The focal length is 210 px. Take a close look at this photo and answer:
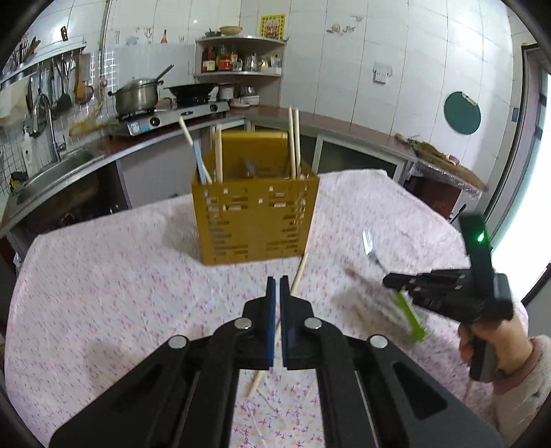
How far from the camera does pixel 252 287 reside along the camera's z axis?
272 millimetres

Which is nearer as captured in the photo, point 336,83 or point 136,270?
point 136,270

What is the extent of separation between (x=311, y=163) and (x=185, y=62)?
130.4cm

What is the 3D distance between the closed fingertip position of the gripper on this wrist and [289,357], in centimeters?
6.5

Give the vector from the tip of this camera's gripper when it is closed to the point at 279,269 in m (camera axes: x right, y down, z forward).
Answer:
(0.005, 0.027, 0.170)

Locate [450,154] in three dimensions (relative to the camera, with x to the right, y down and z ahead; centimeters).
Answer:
(137.1, -56.8, 117.7)

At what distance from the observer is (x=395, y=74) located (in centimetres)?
109.9

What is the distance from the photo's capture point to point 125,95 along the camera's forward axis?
2.276 feet

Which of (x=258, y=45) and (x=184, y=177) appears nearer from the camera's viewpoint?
(x=184, y=177)

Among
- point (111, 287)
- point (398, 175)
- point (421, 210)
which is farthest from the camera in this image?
point (398, 175)

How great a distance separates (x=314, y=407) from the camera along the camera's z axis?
15.5cm

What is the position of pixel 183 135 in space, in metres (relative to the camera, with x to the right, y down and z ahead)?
(-0.503, -0.493, 1.001)

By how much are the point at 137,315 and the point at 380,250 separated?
1.293 feet

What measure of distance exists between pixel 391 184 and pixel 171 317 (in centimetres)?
65.3

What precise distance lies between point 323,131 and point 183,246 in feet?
3.529

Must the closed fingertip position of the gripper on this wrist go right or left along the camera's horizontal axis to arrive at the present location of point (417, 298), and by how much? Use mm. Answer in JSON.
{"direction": "right", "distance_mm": 146}

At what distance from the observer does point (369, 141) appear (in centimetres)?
102.8

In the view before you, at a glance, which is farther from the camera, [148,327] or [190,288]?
[190,288]

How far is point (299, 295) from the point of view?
0.269m

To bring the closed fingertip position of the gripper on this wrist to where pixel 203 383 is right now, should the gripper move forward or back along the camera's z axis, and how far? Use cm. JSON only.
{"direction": "back", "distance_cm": 8.5}

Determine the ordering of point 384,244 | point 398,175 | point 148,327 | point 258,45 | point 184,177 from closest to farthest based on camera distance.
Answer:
point 148,327 → point 384,244 → point 398,175 → point 184,177 → point 258,45

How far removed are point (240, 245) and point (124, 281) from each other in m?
0.184

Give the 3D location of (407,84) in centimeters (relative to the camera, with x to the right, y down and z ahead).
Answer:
(98.4, -106.1, 109.8)

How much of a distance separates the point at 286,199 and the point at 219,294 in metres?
0.147

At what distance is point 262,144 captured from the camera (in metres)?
0.281

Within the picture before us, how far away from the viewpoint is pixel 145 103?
2.608 ft

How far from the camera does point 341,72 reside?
130.0 cm
